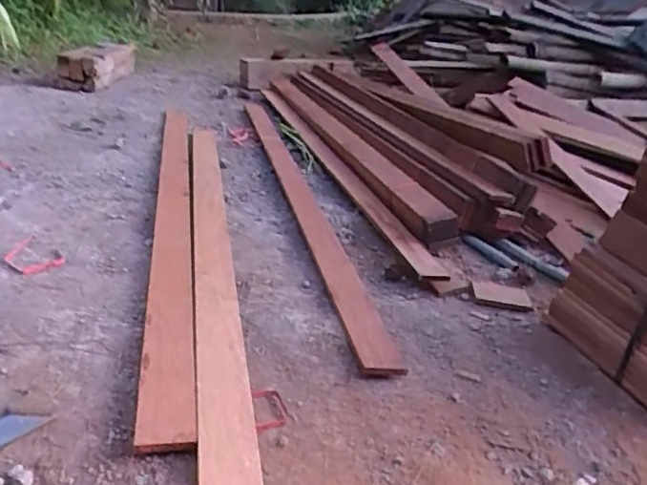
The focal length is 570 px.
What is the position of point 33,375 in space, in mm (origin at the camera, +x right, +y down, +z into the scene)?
(-361, 166, 712)

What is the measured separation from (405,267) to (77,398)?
0.615 meters

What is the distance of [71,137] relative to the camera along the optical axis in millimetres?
1646

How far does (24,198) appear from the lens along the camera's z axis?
48.60 inches

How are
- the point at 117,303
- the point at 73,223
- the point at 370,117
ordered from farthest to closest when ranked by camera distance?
the point at 370,117 > the point at 73,223 > the point at 117,303

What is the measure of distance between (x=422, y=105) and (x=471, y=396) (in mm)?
1146

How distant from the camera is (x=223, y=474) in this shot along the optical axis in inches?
23.27

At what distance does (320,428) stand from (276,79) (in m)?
2.008

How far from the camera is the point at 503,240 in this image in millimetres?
1220

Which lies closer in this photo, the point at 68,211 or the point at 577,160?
the point at 68,211

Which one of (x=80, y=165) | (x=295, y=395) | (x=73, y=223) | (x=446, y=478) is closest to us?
(x=446, y=478)

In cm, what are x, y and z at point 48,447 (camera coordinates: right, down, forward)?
(-30.2, 22.4, 62.6)

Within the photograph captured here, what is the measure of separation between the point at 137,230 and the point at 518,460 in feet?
2.627

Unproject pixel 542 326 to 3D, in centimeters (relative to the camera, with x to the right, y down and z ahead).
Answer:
(37.1, 14.3, 96.6)

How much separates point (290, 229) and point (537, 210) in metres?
0.524

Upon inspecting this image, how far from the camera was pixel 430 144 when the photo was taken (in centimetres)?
154.3

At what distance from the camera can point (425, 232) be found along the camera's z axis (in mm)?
1123

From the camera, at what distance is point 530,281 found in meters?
1.100

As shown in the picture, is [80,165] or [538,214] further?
[80,165]

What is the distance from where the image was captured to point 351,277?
1044 millimetres

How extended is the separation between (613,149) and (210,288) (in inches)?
49.33

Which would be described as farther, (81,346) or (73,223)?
(73,223)

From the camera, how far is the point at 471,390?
79.1 centimetres
